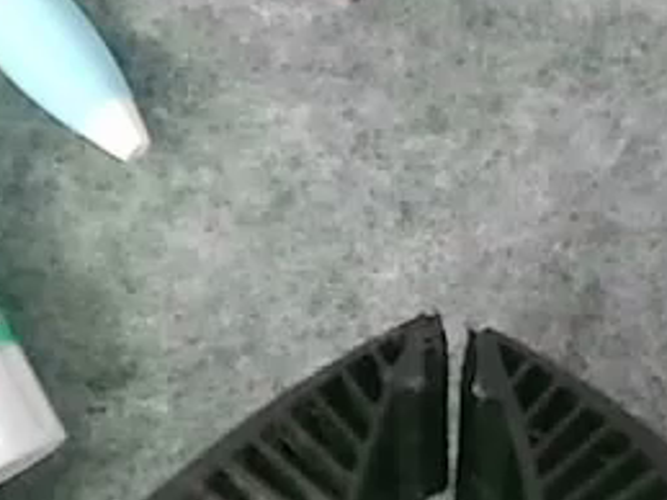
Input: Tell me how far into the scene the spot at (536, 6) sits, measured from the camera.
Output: Approximately 136 mm.
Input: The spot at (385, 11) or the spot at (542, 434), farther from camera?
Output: The spot at (385, 11).
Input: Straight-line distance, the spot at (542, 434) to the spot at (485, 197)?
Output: Approximately 33 mm.
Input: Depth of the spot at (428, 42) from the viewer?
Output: Approximately 138 mm.
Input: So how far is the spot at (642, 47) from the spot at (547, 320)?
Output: Approximately 34 mm.
